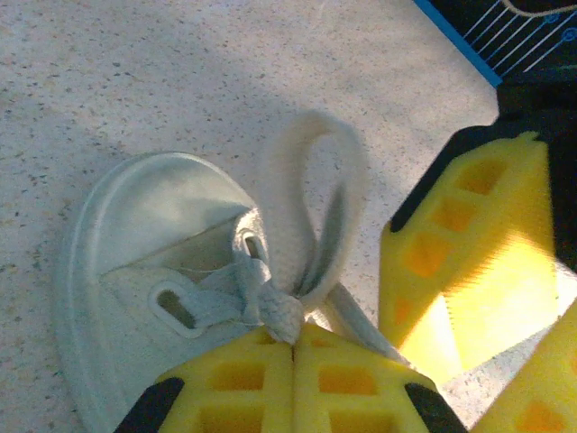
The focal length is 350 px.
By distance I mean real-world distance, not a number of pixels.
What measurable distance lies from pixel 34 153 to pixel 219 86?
0.130 meters

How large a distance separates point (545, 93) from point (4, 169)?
0.215 meters

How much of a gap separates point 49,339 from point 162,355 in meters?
0.065

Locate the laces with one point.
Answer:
(282, 198)

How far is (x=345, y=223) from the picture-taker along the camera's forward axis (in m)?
0.088

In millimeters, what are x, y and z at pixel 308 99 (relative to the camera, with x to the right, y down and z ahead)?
(17, -99, 297)

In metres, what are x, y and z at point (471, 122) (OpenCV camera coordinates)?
(0.223, -0.114, 0.423)

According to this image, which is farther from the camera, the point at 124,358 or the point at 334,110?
the point at 334,110

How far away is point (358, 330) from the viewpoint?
79 mm

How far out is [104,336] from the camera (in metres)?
0.112

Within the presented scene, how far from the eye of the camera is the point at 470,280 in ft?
0.253

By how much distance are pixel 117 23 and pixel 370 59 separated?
0.256 m

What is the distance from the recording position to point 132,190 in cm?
13.3

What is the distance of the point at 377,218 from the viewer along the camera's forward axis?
263 millimetres

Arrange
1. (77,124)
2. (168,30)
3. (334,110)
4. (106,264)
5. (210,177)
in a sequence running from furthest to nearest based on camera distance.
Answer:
1. (334,110)
2. (168,30)
3. (77,124)
4. (210,177)
5. (106,264)

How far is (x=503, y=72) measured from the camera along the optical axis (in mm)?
576

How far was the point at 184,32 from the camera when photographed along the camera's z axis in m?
0.270
